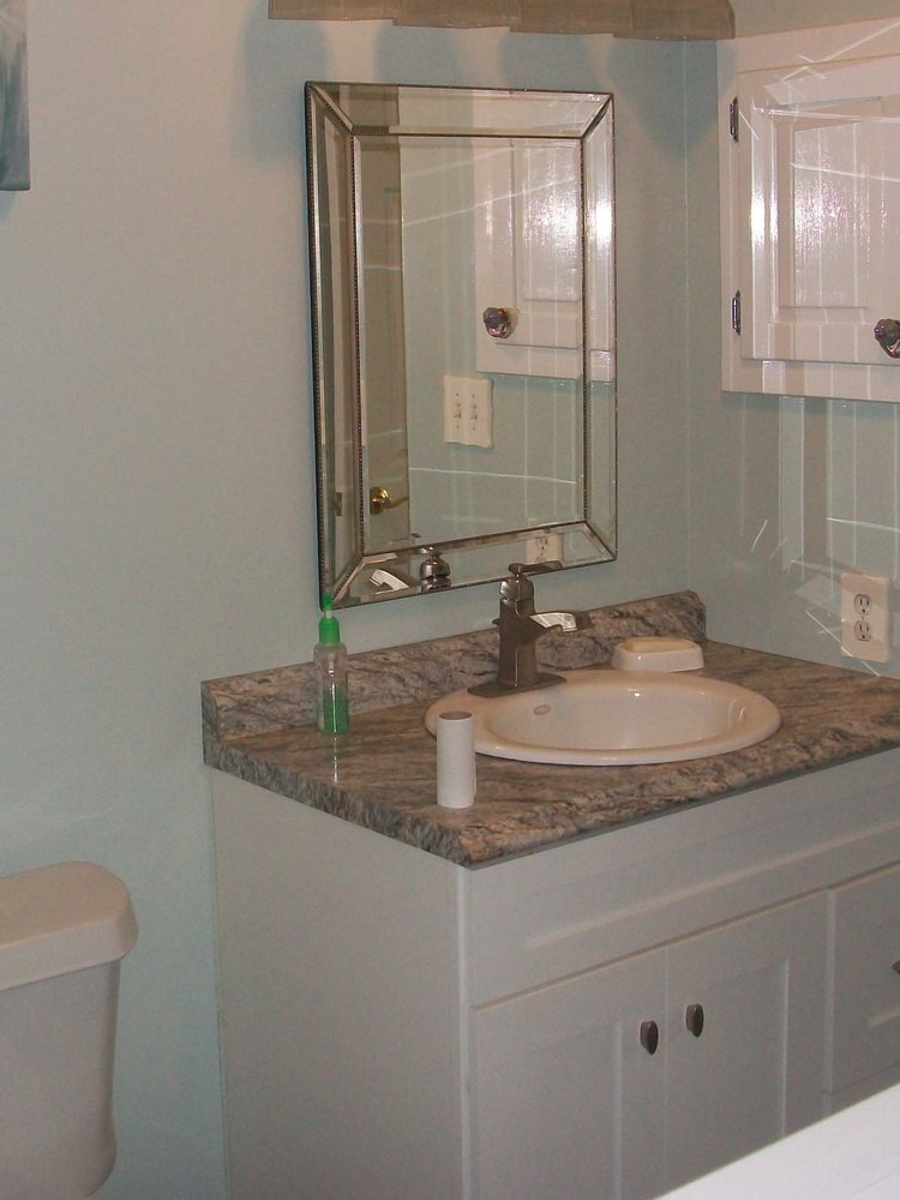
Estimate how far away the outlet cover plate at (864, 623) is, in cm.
259.9
